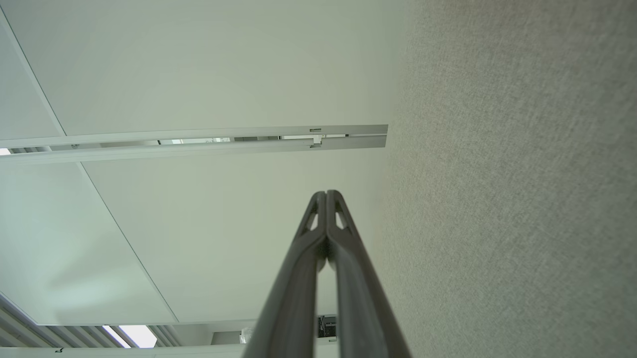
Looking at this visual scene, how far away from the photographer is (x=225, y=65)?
65.4 centimetres

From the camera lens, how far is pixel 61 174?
81.7 cm

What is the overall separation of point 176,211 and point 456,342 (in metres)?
0.956

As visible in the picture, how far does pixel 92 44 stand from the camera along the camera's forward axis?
0.614 metres

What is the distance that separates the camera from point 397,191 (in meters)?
0.359

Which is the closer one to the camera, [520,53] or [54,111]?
[520,53]

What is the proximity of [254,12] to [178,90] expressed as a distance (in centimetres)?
30.2

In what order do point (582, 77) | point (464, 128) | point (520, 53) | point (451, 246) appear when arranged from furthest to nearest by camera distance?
point (451, 246)
point (464, 128)
point (520, 53)
point (582, 77)

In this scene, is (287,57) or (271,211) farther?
(271,211)

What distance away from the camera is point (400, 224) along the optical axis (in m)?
0.347

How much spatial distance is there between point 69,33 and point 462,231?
967 millimetres

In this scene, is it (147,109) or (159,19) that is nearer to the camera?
(159,19)

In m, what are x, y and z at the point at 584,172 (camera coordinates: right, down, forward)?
(0.129, -0.003, 0.113)

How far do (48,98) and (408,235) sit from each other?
3.397 ft

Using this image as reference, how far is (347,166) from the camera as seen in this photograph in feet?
2.716

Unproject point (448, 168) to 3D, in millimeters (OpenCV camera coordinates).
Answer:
(119, -10, 223)

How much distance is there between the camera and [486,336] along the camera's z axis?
0.182 meters

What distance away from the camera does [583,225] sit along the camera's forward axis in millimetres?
115

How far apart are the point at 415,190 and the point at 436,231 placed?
0.061 meters

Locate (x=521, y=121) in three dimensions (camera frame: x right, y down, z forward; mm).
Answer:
(124, -35, 146)

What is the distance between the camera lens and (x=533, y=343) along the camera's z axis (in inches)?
5.65

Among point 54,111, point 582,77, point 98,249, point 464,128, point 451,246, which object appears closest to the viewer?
point 582,77

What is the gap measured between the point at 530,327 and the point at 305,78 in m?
0.668
